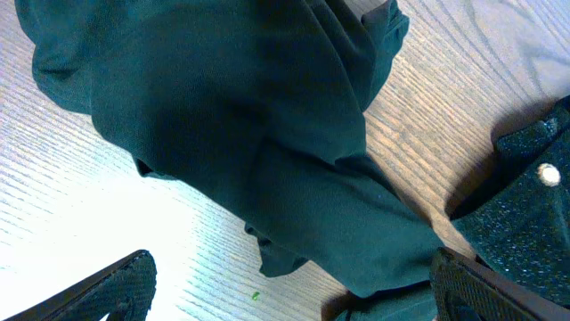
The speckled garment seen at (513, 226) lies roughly 332 millimeters from the fingertips.
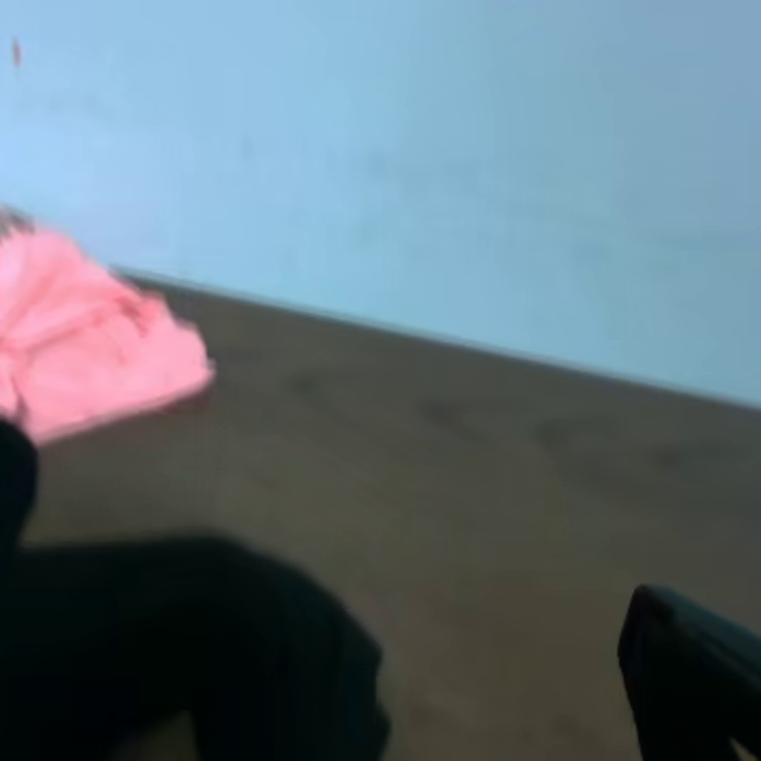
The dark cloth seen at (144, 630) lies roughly 250 millimeters from the fingertips.
